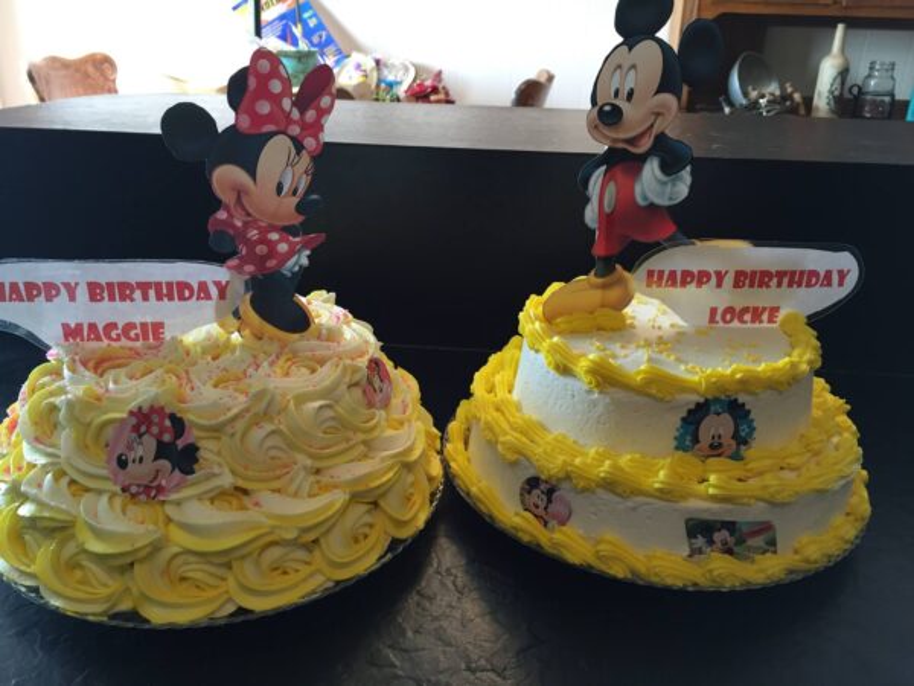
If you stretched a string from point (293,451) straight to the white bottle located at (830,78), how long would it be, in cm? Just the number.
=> 275.8
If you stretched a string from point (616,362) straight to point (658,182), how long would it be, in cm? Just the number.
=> 24.3
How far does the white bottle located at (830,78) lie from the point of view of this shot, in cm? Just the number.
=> 388.1
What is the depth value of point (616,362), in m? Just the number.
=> 1.693
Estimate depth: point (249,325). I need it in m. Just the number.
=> 1.730
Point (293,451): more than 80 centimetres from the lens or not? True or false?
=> True.
